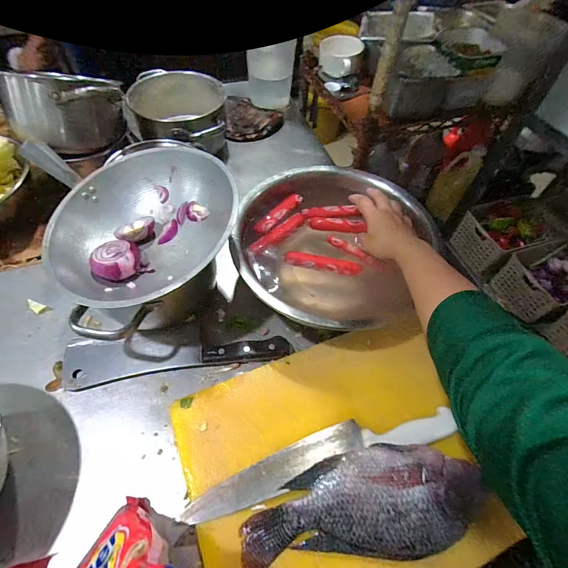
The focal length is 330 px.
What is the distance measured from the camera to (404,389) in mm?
441

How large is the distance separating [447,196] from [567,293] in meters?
0.475

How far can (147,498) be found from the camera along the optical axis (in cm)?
39.9

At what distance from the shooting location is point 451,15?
845 mm

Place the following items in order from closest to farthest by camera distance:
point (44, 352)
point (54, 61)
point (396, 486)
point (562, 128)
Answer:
point (396, 486)
point (44, 352)
point (562, 128)
point (54, 61)

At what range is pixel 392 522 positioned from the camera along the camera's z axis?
1.155 feet

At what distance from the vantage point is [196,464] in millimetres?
402

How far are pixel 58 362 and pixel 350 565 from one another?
466mm

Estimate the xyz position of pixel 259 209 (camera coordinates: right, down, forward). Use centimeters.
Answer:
(-4.1, -12.8, 55.9)

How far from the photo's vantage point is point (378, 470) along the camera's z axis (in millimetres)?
374

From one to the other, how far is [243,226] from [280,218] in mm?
69

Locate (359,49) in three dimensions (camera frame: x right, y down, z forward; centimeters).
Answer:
(17.5, -54.6, 76.2)

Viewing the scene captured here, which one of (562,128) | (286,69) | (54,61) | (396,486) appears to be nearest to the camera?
(396,486)

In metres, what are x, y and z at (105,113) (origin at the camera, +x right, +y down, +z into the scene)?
(-0.340, -0.324, 0.622)

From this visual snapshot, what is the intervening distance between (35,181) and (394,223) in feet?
2.107

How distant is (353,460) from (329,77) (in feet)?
2.675

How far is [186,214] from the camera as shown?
0.508m

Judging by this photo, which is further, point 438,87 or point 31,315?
point 438,87

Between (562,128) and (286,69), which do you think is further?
(286,69)

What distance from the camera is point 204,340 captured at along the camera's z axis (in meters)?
0.517

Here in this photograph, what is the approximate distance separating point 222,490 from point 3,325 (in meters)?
0.445

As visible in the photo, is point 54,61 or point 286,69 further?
point 54,61

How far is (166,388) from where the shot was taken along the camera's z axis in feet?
1.565
